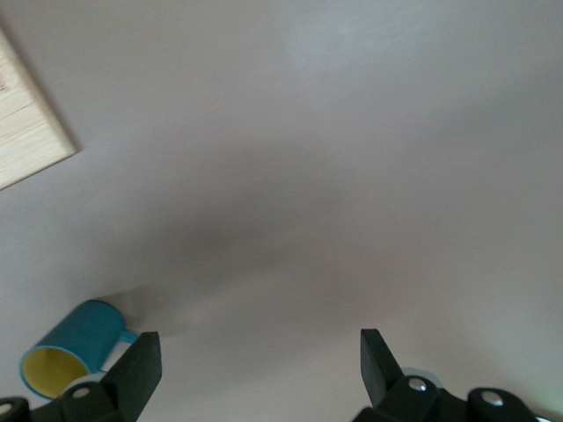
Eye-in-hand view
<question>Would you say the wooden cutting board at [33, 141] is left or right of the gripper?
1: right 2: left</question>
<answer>2</answer>
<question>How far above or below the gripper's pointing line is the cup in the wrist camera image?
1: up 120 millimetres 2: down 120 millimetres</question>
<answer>2</answer>
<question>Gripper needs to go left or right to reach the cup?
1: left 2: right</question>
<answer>1</answer>
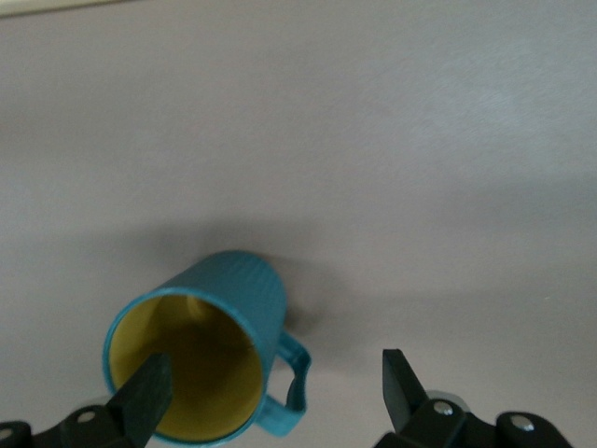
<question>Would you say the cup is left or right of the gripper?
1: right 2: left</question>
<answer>2</answer>
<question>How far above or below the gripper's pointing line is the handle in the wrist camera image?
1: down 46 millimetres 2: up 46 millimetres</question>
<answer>1</answer>
